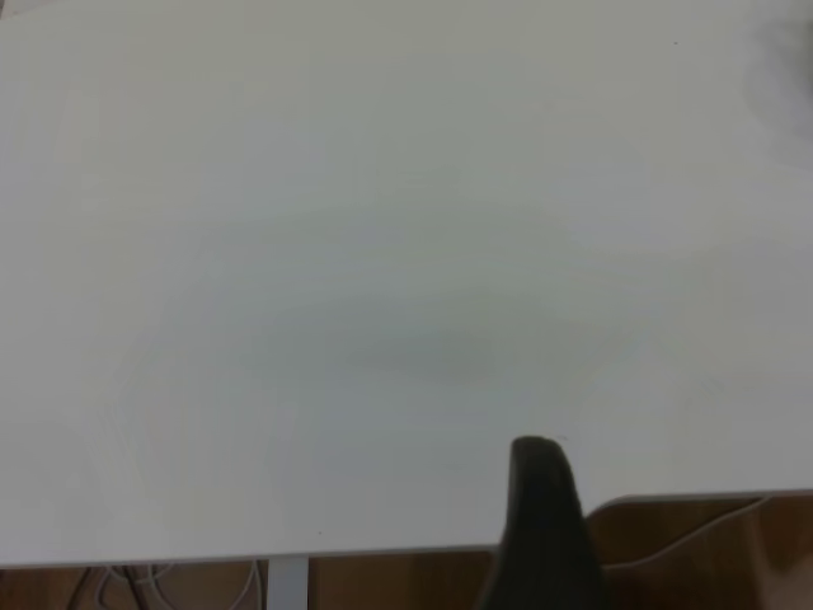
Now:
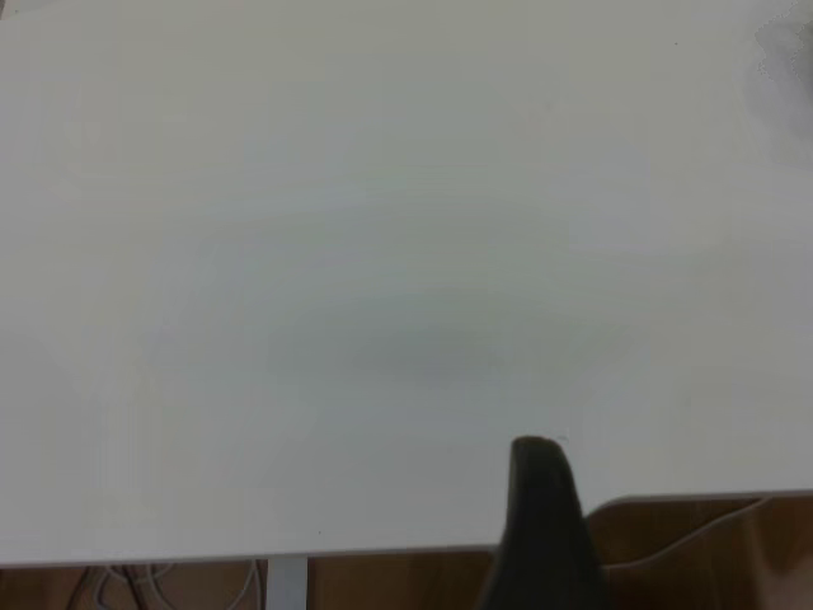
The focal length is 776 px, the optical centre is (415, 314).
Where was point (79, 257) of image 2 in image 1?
[78, 257]
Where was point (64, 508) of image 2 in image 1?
[63, 509]
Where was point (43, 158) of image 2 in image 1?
[43, 158]
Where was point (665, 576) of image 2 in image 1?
[665, 576]
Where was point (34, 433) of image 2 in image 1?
[34, 434]
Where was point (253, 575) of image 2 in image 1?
[254, 576]
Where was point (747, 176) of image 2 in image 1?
[747, 175]
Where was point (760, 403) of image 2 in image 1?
[760, 403]
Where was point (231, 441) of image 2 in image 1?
[231, 442]
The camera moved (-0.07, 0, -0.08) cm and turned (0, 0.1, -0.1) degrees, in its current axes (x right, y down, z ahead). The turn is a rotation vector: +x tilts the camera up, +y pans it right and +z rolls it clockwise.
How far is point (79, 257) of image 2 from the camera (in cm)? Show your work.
Match in image 1: (78, 257)
Lens distortion: small
With the camera's turn undone = (78, 257) rotated by (0, -0.1, 0.1) degrees = (76, 256)
Parallax in x = 76 − 79 = -3 px, too small to triangulate
Estimated depth ≈ 50.5 cm
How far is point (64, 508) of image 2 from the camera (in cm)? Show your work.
Match in image 1: (63, 509)
Lens distortion: small
With the camera's turn undone = (63, 509) rotated by (0, -0.1, 0.1) degrees = (61, 509)
Parallax in x = 61 − 64 = -3 px, too small to triangulate
Estimated depth ≈ 43.7 cm
